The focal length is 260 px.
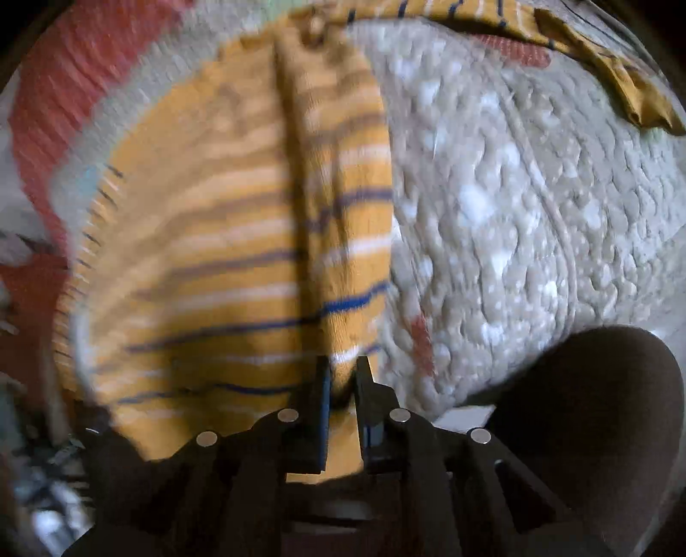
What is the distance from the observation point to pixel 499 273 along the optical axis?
9.8 cm

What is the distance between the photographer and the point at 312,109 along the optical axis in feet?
0.335

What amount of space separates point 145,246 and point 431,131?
0.560 feet

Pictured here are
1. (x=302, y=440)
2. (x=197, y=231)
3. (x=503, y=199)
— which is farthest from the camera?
(x=197, y=231)

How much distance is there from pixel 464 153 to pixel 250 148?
10.6 cm

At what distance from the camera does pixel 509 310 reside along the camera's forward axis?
10.0 cm

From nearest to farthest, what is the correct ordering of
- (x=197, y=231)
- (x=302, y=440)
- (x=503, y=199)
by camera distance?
(x=302, y=440)
(x=503, y=199)
(x=197, y=231)

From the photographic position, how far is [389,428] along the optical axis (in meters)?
0.072

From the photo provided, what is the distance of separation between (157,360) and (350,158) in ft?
0.499

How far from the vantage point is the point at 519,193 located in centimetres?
8.9

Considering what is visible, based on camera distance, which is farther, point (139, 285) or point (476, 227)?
point (139, 285)

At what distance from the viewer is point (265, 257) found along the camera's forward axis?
115mm

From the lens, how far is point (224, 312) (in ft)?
0.383

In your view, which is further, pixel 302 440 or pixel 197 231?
pixel 197 231

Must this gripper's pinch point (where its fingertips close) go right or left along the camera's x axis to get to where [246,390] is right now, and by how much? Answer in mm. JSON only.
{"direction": "left", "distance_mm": 47}

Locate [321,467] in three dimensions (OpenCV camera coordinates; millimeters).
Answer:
(-5, 49, 62)

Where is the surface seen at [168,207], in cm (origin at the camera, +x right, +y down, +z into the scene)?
(-9.5, -4.8, 11.9)

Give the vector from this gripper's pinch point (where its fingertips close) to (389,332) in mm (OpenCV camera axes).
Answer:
(25, -17, 2)

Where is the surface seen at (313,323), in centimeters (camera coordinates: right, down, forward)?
(-1.1, 1.3, 11.4)

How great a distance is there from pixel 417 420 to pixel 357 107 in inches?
5.18

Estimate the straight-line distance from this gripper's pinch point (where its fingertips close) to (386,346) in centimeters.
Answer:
2.6

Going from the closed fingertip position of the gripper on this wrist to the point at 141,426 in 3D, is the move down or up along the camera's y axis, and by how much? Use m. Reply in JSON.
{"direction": "down", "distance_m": 0.053}

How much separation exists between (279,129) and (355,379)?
124 millimetres

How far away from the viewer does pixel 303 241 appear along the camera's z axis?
11.4 centimetres

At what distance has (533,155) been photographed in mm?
83

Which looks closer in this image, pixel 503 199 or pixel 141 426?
pixel 503 199

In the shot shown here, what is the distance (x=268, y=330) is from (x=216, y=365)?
36mm
